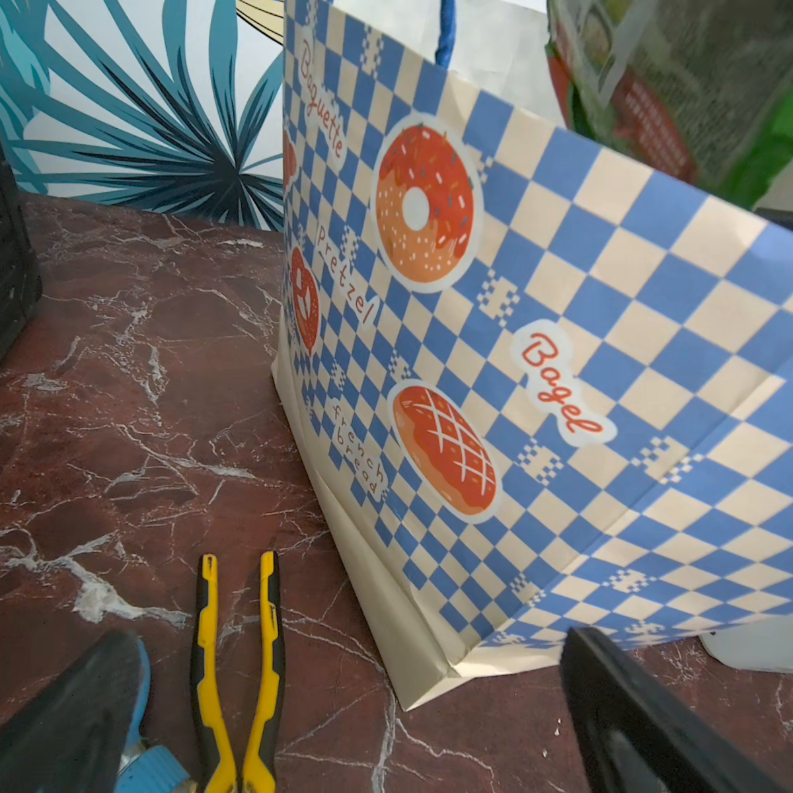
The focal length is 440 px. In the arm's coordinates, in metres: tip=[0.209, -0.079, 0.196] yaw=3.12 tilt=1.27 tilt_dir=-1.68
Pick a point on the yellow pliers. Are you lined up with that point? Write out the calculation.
Yellow pliers: pixel (215, 728)
Going straight down, the gripper lands at: (258, 771)
Gap right in the image ≈ -0.023 m
Gap up in the image ≈ 0.016 m
Image right, in the arm's axes = (cos(yaw), sin(yaw)) = (cos(3.12), sin(3.12)) = (-1.000, 0.022)
Image up, in the arm's axes = (-sin(yaw), cos(yaw)) = (-0.022, -1.000)
Move = gap right * image right + gap up * image up = -0.023 * (-1.000, 0.022) + 0.016 * (-0.022, -1.000) = (0.023, -0.017) m
New position = tip + move = (0.209, -0.079) + (0.023, -0.017) = (0.232, -0.096) m
Distance to move = sqrt(0.023^2 + (-0.017)^2) = 0.029 m
Lined up (within 0.02 m)? 0.029 >= 0.02, so no
